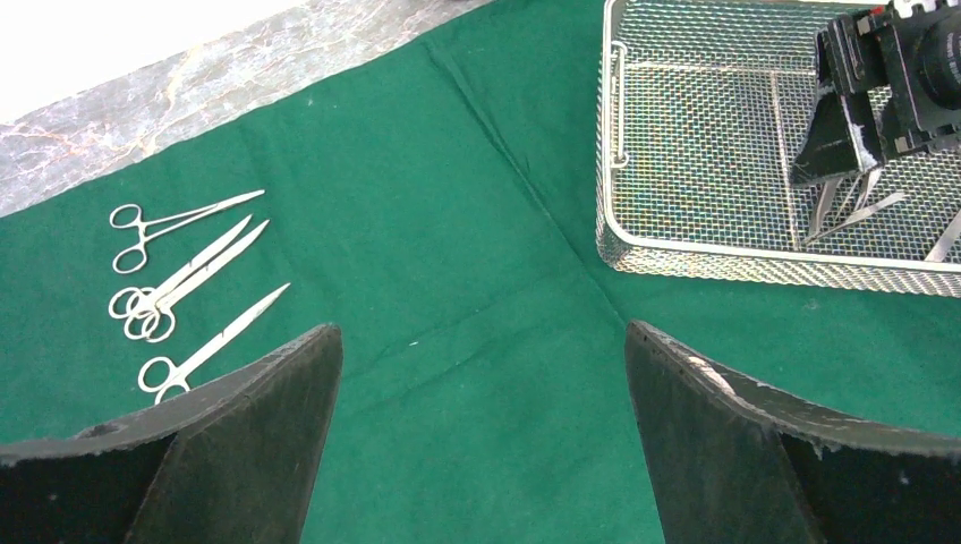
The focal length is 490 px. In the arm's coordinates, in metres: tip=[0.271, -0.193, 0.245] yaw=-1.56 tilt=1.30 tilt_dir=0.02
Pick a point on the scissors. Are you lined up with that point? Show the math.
Scissors: at (178, 373)
Spot straight below the gripper: (501, 425)
Gap right in the picture ≈ -0.255 m
Gap up in the picture ≈ 0.042 m
Picture right, in the arm's axes = (cos(yaw), sin(yaw)) = (cos(-1.56), sin(-1.56)) = (0.011, -1.000)
Picture up, in the arm's axes = (-sin(yaw), cos(yaw)) = (1.000, 0.011)
Move = gap right × picture right + gap up × picture up = -0.255 × (0.011, -1.000) + 0.042 × (1.000, 0.011) = (0.039, 0.255) m
New position = tip + move = (0.271, -0.193) + (0.039, 0.255) = (0.310, 0.062) m
Distance to move = √(0.039² + 0.255²) = 0.258 m
Lined up (within 0.02 m)? 0.258 ≥ 0.02, so no
